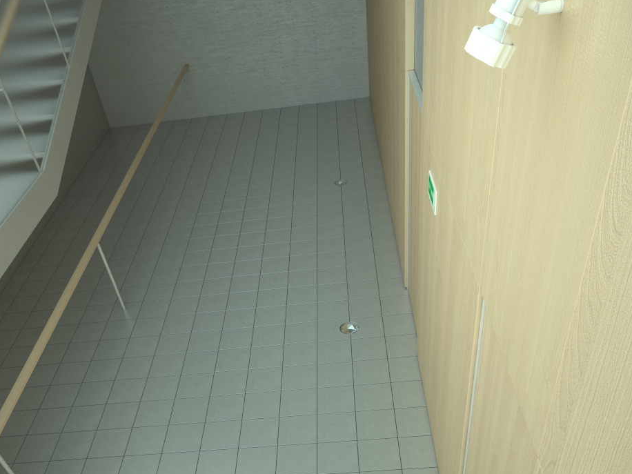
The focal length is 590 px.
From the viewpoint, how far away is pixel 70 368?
18.5 ft

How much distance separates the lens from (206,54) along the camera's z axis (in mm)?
11032

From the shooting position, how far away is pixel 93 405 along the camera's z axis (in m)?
5.13

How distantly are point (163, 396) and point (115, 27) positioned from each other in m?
7.60

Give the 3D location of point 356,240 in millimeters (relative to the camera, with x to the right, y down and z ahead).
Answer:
(473, 53, 7160)

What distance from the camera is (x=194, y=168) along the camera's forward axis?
958cm

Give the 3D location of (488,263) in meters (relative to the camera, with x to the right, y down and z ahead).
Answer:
(0.68, 0.11, 2.40)

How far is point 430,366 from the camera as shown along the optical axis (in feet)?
14.3

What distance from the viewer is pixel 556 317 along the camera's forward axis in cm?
160

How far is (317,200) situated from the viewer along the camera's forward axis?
8.17 m

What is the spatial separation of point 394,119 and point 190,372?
3252 mm

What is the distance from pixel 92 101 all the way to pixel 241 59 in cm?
264

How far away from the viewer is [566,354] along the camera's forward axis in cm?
152

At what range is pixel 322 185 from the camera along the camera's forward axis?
8522 millimetres

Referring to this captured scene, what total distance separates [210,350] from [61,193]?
15.5 ft

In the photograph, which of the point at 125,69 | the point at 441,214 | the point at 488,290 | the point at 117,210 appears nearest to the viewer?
the point at 488,290

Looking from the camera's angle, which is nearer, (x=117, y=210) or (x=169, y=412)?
(x=169, y=412)

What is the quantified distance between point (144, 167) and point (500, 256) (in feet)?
27.6

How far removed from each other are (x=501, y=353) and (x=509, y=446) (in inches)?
14.6

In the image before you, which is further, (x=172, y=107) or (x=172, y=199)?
(x=172, y=107)

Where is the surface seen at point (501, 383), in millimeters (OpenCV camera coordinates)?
(751, 572, 2308)

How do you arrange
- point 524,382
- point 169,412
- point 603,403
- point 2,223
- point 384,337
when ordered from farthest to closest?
point 384,337 > point 169,412 > point 2,223 > point 524,382 > point 603,403
